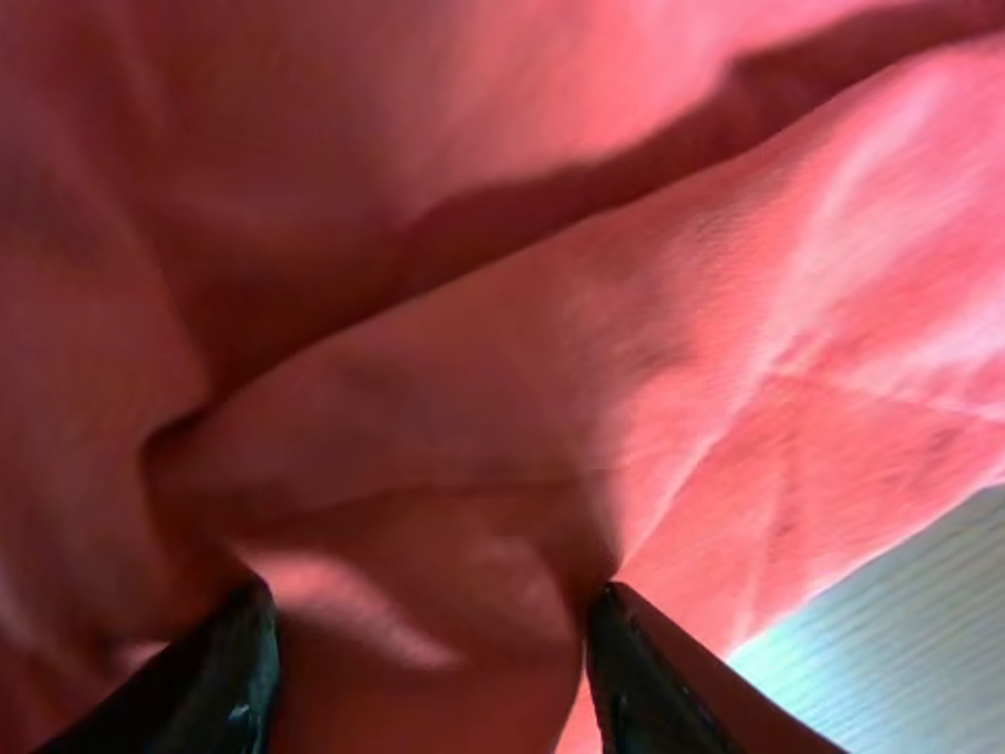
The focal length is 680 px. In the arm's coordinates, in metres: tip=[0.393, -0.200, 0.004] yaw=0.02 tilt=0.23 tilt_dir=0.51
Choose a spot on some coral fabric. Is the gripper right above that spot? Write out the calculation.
Coral fabric: pixel (451, 306)
Where the gripper would land: (424, 604)
Gap right in the picture ~ 0.004 m
Gap up in the picture ~ 0.042 m
Picture right, in the arm's axes = (cos(yaw), sin(yaw)) = (cos(0.02), sin(0.02)) = (1.000, 0.020)
Picture up, in the arm's axes = (-sin(yaw), cos(yaw)) = (-0.020, 1.000)
Move = gap right * picture right + gap up * picture up = 0.004 * (1.000, 0.020) + 0.042 * (-0.020, 1.000) = (0.003, 0.042) m
New position = tip + move = (0.393, -0.200) + (0.003, 0.042) = (0.396, -0.158) m
Distance to move = sqrt(0.003**2 + 0.042**2) = 0.042 m
Lined up (within 0.02 m)? 0.042 >= 0.02, so no
